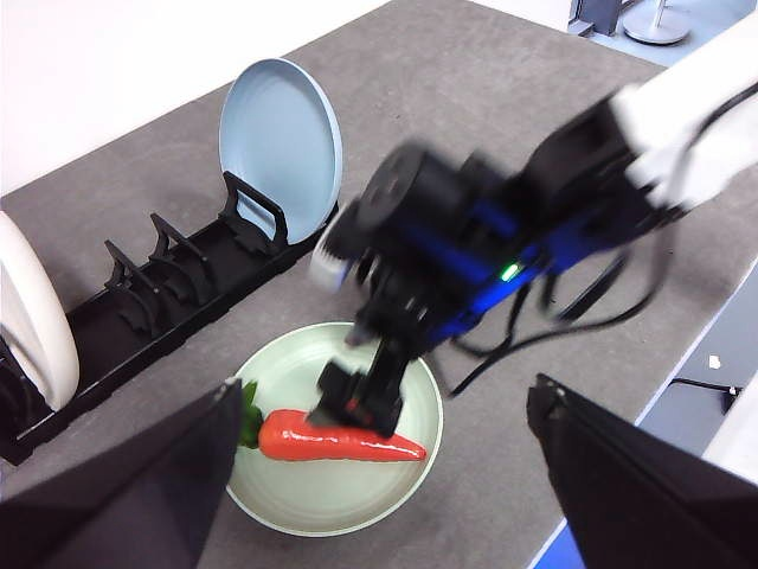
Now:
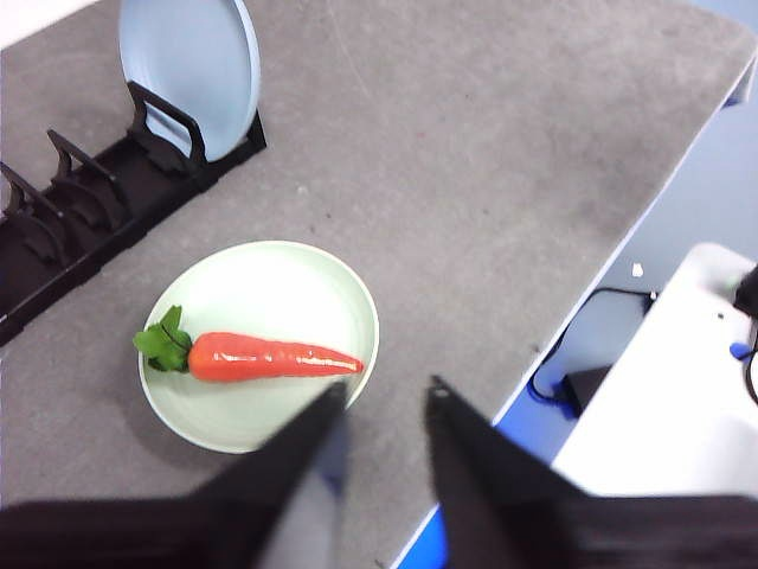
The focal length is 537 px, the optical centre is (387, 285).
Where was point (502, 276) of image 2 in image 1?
[570, 368]
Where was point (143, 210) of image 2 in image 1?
[228, 288]
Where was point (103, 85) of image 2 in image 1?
[201, 173]
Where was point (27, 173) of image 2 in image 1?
[128, 249]
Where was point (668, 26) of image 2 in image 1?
hidden
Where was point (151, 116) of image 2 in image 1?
[241, 203]
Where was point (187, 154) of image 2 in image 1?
[271, 238]
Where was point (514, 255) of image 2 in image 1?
[583, 347]
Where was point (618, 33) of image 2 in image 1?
hidden
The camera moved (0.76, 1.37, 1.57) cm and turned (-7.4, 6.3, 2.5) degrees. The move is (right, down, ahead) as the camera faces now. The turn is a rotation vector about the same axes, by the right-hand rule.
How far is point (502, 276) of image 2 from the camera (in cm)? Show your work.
Same point in image 1: (570, 368)
Lens distortion: small
Without the rotation = (570, 368) rotated by (7.4, -6.3, -2.5) degrees = (506, 290)
Shift in y = 290 - 276 = 14 px
Pixels from centre = 290 - 285 = 5 px
Depth = (focal length · move down - pixels from centre · move ahead) / shift = (537 · 1.37 - 5 · 1.57) / 14 = (735.69 - 7.85) / 14 = 727.84 / 14 = 52.0 cm
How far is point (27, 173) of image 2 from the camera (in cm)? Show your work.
Same point in image 1: (128, 249)
Lens distortion: small
Without the rotation = (128, 249) rotated by (7.4, -6.3, -2.5) degrees = (43, 187)
Shift in x = 43 - 27 = 16 px
Pixels from centre = 43 - 387 = -344 px
Depth = (focal length · move right - pixels from centre · move ahead) / shift = (537 · 0.76 - (-344) · 1.57) / 16 = (408.12 - (-540.08)) / 16 = 948.2 / 16 = 59.3 cm
